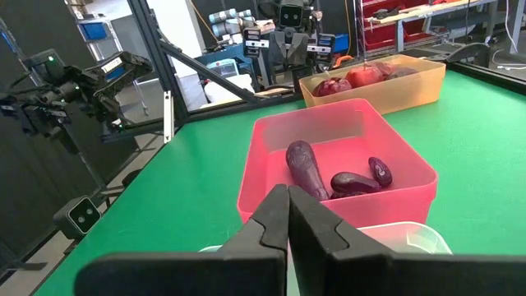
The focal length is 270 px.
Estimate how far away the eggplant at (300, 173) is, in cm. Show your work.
True size: about 3.6 cm
Edge pixels: (291, 177), (317, 168)
Size in the image = sqrt((317 - 291)^2 + (177 - 168)^2) = 28 px
Depth = focal length * true size / size in the image = 270 * 3.6 / 28 = 34.7 cm
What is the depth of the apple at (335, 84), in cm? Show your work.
True size: about 7.3 cm
Edge pixels: (313, 90), (348, 81)
Size in the image = sqrt((348 - 313)^2 + (90 - 81)^2) = 36 px
Depth = focal length * true size / size in the image = 270 * 7.3 / 36 = 54.8 cm
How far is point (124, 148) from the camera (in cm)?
302.2
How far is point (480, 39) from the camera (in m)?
3.140
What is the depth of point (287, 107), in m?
0.700
